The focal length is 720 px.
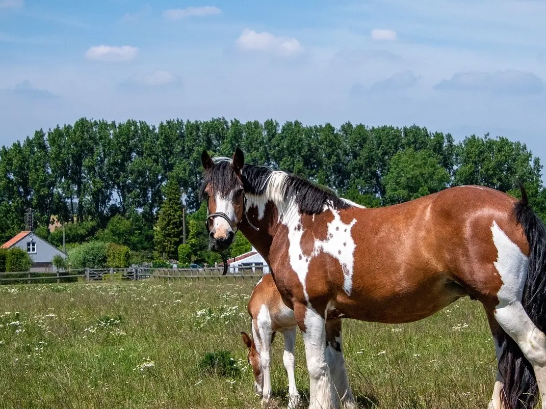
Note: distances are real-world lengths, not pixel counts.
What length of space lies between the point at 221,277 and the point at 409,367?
32.2 m

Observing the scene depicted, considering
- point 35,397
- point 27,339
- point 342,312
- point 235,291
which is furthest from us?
point 235,291

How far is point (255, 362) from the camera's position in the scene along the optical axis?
8.11 m

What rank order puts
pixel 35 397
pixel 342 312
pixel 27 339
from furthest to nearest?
pixel 27 339 > pixel 35 397 > pixel 342 312

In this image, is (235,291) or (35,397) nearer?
(35,397)

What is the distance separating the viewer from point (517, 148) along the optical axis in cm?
7689

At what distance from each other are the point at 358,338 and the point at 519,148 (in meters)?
71.6

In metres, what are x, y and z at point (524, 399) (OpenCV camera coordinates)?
(2.06, 1.60, 5.86)

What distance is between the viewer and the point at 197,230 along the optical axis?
68987 mm

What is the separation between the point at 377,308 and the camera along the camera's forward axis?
6323 millimetres

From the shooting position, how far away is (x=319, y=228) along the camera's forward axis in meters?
6.71

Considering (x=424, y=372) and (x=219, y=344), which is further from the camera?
(x=219, y=344)

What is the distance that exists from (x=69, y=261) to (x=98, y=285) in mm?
38558

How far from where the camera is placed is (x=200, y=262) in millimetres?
71919

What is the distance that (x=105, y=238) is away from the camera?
8063cm

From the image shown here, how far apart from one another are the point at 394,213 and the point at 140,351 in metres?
5.72

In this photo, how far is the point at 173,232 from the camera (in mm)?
73007

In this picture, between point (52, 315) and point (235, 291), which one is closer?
point (52, 315)

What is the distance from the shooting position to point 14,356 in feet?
35.5

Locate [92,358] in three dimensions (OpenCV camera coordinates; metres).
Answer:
(-2.54, 2.17, 10.35)

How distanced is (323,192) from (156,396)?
2.98 meters

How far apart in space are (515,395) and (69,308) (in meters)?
14.6

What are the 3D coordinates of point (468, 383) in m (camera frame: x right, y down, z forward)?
(2.05, 1.89, 7.53)
